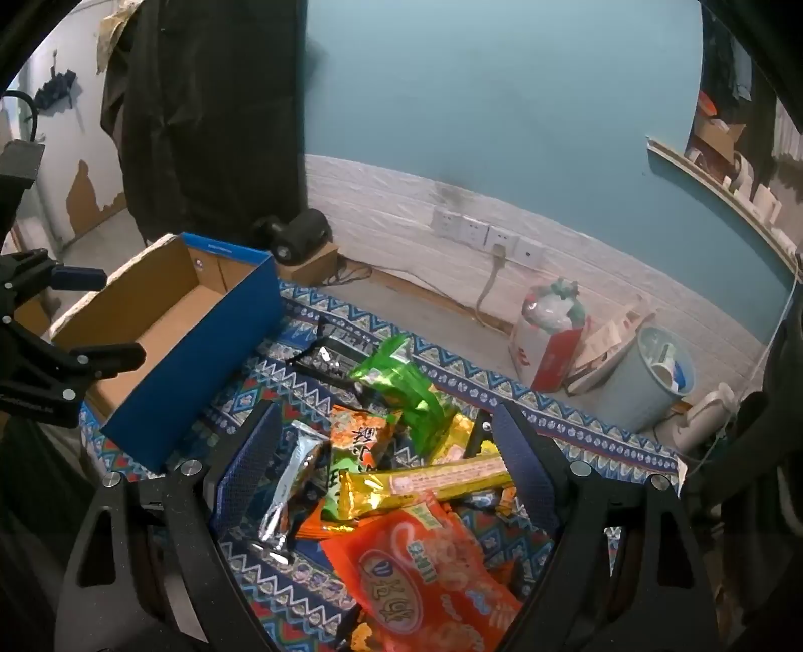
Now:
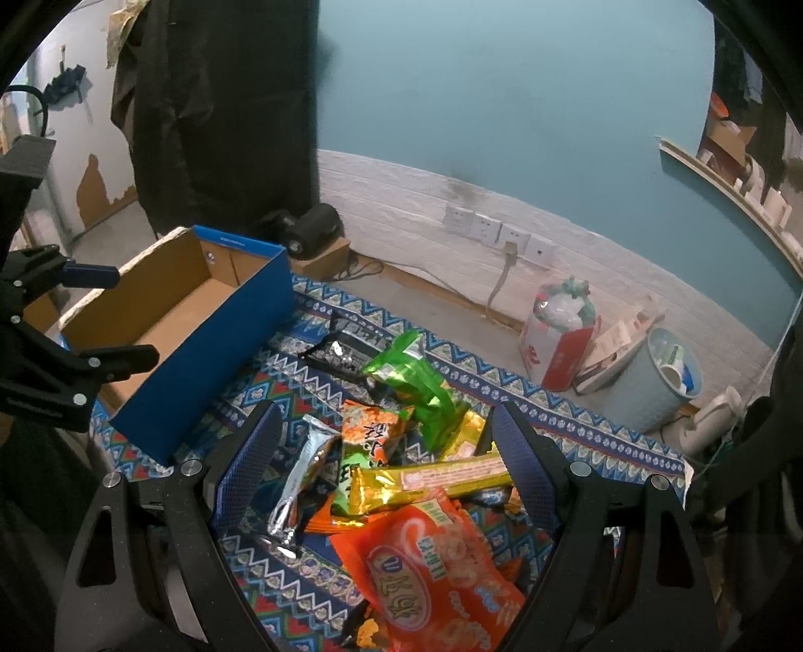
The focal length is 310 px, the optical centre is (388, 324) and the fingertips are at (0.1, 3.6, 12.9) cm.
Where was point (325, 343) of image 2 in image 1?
[313, 349]
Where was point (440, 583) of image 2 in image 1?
[431, 586]
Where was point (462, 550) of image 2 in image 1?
[452, 554]
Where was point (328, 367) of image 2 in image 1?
[316, 373]
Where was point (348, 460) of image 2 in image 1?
[337, 465]
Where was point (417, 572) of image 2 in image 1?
[408, 576]
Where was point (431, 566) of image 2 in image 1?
[421, 570]
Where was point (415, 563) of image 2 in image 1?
[405, 567]
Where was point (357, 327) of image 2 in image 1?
[344, 333]
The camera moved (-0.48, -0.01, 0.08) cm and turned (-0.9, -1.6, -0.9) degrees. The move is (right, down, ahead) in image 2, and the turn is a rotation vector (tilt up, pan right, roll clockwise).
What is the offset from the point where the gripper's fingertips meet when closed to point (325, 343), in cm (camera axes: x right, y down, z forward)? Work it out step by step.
Same point in image 1: (313, 349)
Lens distortion: small
Corrected for the turn = (313, 349) rotated by (0.9, 1.6, 0.9) degrees = (322, 343)
Shift in x = 322 - 325 = -3 px, too small to triangulate
Estimated depth: about 36.8 cm
Right of the camera = (x - centre x) * depth / focal length = (325 - 388) * 36.8 / 310 = -7.5 cm
Down from the camera = (y - centre y) * depth / focal length = (343 - 324) * 36.8 / 310 = 2.3 cm
From the fingertips = (right, down, depth) - fingertips = (-7.5, 2.3, 36.8) - (0.1, 3.6, 12.9) = (-7.6, -1.3, 23.9) cm
Is that point where the fingertips would close? no
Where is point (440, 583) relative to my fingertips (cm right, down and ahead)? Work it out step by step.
Same point in image 1: (431, 586)
Lens distortion: too large to triangulate
Estimated depth: about 14.9 cm
Right of the camera: about 3.4 cm
Down from the camera: about 17.1 cm
From the fingertips = (right, down, depth) - fingertips = (3.4, 17.1, 14.9) - (0.1, 3.6, 12.9) = (3.3, 13.5, 2.0) cm
Is that point where the fingertips would close? no
